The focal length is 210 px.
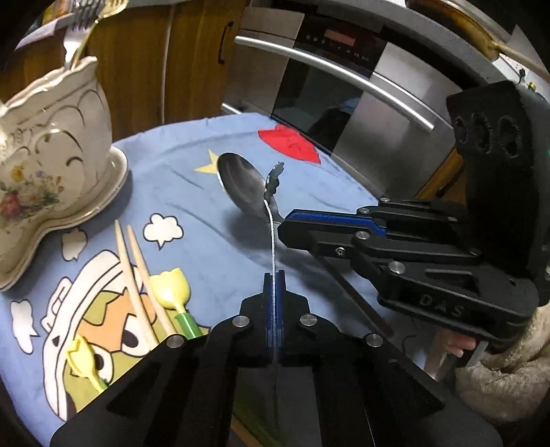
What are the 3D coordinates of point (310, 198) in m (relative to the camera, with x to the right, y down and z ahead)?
(0.034, -0.028, 0.202)

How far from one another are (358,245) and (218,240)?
0.10m

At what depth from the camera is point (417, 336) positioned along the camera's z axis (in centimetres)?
13.4

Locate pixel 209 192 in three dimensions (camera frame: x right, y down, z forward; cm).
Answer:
(-5.7, -3.0, 17.5)

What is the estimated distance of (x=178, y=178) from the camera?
0.565 ft

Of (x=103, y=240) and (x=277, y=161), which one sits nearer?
(x=103, y=240)

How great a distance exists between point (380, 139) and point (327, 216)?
13.70 inches

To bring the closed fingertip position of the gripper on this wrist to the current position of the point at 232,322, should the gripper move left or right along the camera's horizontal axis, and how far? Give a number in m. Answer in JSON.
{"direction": "left", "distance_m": 0.017}

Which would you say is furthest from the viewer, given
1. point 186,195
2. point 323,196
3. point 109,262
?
point 323,196

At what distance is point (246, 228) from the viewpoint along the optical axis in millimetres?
162

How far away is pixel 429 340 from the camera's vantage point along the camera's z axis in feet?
0.44

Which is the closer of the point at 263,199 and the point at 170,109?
the point at 263,199

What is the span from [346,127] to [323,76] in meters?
0.12

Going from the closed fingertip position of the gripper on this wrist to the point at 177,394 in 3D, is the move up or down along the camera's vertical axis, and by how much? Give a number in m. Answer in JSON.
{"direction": "down", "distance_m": 0.019}

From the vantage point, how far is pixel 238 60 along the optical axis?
0.45m

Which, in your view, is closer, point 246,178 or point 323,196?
point 246,178

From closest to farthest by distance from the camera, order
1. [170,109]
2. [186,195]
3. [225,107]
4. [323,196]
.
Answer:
[186,195] → [323,196] → [225,107] → [170,109]

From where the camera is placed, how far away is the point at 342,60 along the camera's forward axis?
311mm

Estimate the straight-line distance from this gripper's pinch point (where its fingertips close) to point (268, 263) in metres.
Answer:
0.02

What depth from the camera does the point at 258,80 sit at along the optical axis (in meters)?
0.46

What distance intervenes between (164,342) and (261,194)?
9.5 cm

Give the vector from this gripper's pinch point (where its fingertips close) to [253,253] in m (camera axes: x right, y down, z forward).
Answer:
(-0.016, -0.016, 0.021)

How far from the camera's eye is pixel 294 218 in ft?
0.40

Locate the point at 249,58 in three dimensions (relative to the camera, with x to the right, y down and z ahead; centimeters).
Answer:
(-6.9, -44.9, 42.9)

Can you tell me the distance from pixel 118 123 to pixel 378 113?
1.03 metres

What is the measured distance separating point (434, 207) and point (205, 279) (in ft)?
0.53

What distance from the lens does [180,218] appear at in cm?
15.3
